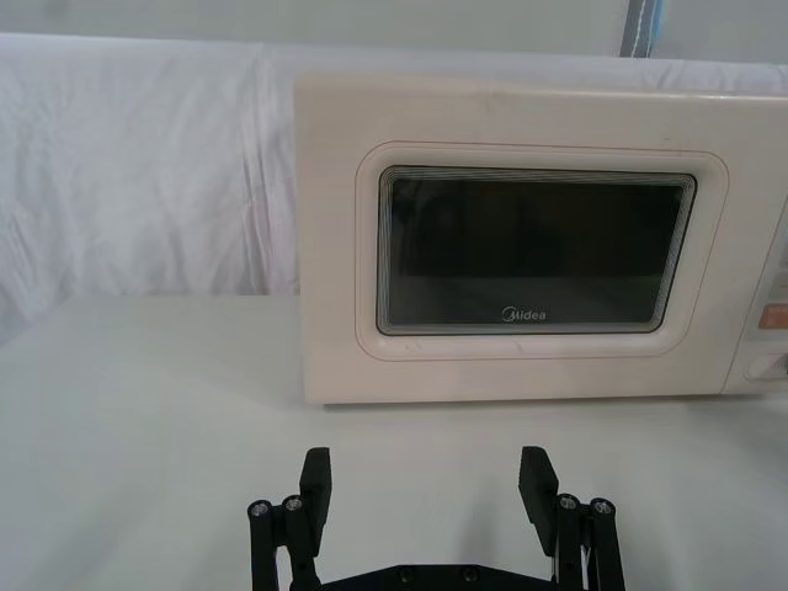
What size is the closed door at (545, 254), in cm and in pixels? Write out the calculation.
Real size ≈ 22.8 cm
Edges: (376, 249), (677, 258)
Apparent size = √((677 - 376)² + (258 - 249)²) = 301 px
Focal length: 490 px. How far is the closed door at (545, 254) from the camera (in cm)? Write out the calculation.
Depth = focal length · real size / apparent size = 490 · 22.8 / 301 = 37.1 cm
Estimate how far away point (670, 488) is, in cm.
33.0
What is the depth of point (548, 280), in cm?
36.7
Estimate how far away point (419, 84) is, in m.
0.296
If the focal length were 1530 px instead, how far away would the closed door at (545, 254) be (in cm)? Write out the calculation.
Depth = focal length · real size / apparent size = 1530 · 22.8 / 301 = 115.9 cm
